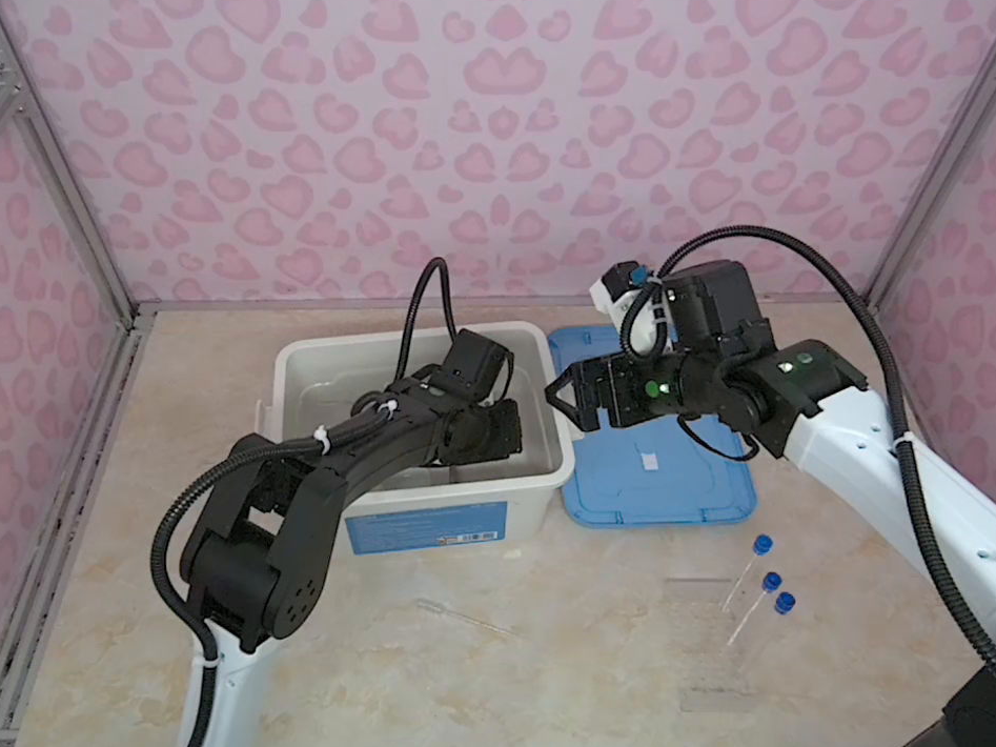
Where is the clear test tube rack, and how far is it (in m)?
(746, 616), 0.832 m
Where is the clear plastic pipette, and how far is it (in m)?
(425, 603), 0.924 m
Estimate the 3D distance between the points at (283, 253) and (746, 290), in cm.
76.9
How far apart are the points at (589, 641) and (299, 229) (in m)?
0.696
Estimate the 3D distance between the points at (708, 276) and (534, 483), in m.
0.311
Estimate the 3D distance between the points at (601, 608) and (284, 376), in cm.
45.9
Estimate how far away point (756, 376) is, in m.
0.573
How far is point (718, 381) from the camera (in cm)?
60.8
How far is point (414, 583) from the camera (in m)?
0.945
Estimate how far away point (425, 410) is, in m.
0.728
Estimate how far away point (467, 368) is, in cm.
81.7
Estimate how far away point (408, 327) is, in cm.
81.6
